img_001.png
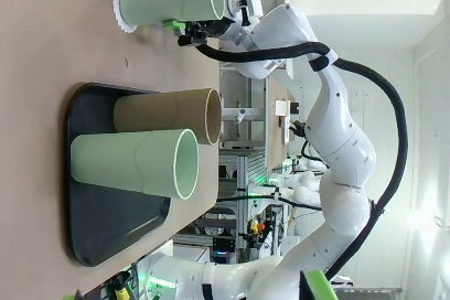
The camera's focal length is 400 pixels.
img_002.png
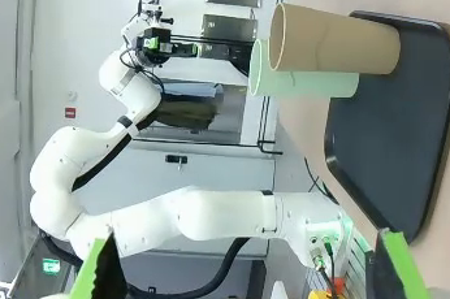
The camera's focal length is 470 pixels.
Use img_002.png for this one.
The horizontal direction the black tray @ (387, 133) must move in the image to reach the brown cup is left.
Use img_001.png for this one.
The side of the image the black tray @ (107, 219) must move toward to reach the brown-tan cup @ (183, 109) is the right.
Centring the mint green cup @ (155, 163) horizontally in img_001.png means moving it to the right.
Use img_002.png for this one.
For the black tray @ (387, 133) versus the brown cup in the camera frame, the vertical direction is down.
